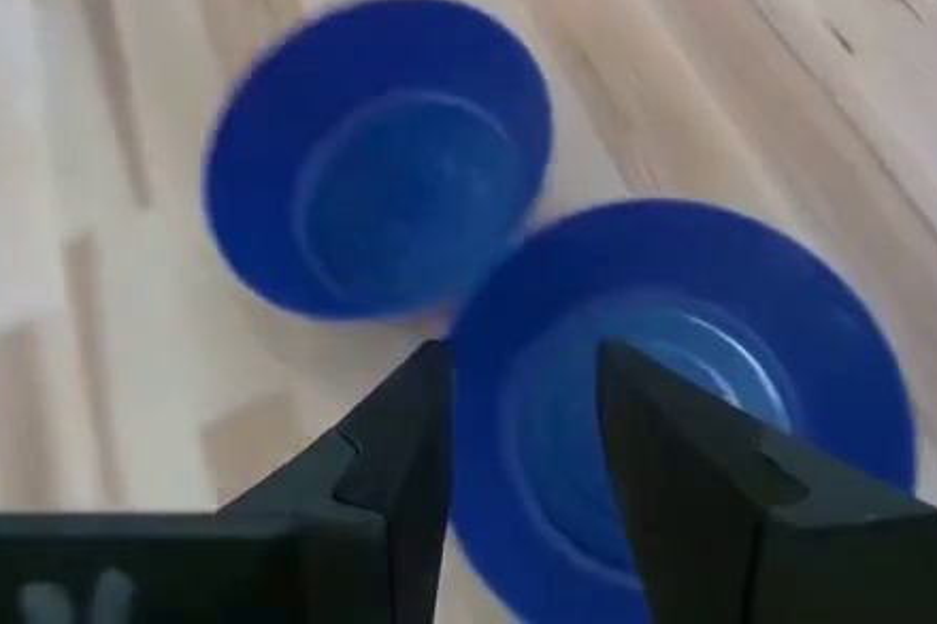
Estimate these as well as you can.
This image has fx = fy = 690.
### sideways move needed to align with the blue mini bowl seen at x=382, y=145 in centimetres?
4.1 cm to the left.

